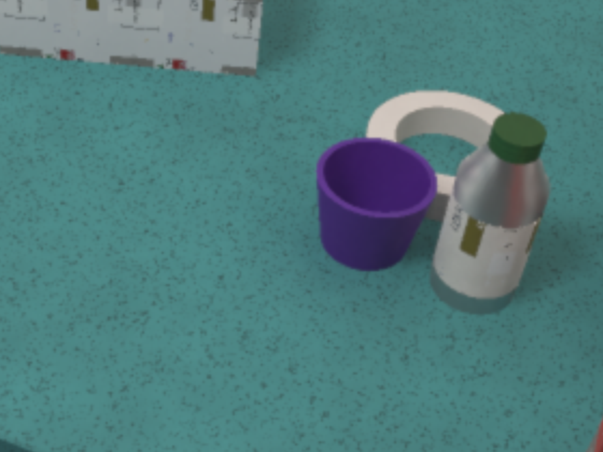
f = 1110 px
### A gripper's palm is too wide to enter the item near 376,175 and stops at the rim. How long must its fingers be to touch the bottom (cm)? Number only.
5.3

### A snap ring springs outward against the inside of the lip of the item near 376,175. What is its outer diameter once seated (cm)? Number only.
6.6

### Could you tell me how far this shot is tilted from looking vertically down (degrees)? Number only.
47

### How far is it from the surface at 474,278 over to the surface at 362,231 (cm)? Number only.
7.2

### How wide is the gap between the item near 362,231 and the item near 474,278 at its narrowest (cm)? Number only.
1.0

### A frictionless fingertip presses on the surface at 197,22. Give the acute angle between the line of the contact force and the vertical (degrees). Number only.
90

